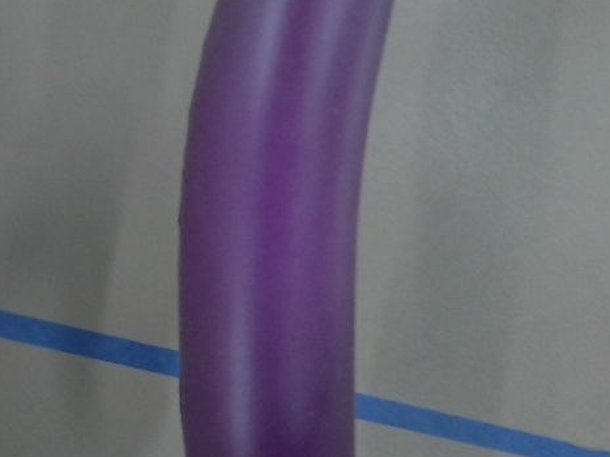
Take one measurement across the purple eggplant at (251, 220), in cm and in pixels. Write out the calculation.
Actual span ≈ 3.1 cm
Opposite edges: (179, 215), (355, 229)
Span in pixels = √((355 − 179)² + (229 − 215)²) = 177 px
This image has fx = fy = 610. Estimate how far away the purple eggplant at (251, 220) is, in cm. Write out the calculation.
Distance = focal length × actual span / span in pixels = 610 × 3.1 / 177 = 10.7 cm
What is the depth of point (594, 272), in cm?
25.9
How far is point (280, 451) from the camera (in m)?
0.101
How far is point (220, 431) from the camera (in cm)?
10.2
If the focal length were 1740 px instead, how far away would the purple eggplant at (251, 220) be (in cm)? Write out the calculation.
Distance = focal length × actual span / span in pixels = 1740 × 3.1 / 177 = 30.5 cm
